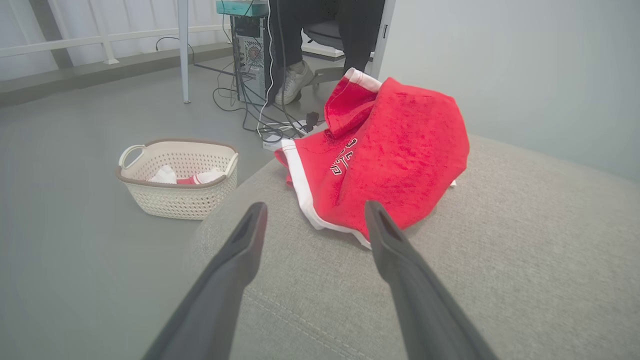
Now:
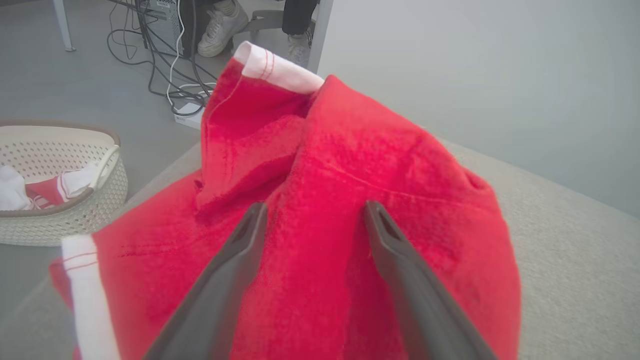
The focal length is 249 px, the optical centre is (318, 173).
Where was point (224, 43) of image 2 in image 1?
[295, 94]
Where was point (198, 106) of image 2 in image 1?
[279, 136]
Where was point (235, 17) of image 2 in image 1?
[304, 74]
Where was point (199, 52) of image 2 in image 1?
[276, 101]
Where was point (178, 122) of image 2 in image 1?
[265, 148]
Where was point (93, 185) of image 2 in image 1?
[226, 173]
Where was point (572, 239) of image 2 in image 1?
[561, 176]
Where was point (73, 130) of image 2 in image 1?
[207, 145]
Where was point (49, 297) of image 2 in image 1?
[267, 170]
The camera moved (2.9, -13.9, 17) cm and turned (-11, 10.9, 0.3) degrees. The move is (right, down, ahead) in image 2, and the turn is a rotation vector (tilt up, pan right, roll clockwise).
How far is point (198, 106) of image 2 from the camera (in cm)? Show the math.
Same point in image 1: (279, 136)
Lens distortion: small
Without the rotation = (279, 136) rotated by (11, -10.9, -0.3) degrees = (224, 82)
Shift in x = 224 - 198 = 26 px
Pixels from centre = 224 - 318 = -94 px
Depth = (focal length * move right - pixels from centre * move ahead) / shift = (249 * 2.9 - (-94) * 17) / 26 = (722.1 - (-1598)) / 26 = 2320.1 / 26 = 89.2 cm
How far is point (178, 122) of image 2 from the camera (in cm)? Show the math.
Same point in image 1: (265, 148)
Lens distortion: small
Without the rotation = (265, 148) rotated by (11, -10.9, -0.3) degrees = (209, 95)
Shift in x = 209 - 178 = 31 px
Pixels from centre = 209 - 318 = -109 px
Depth = (focal length * move right - pixels from centre * move ahead) / shift = (249 * 2.9 - (-109) * 17) / 31 = (722.1 - (-1853)) / 31 = 2575.1 / 31 = 83.1 cm
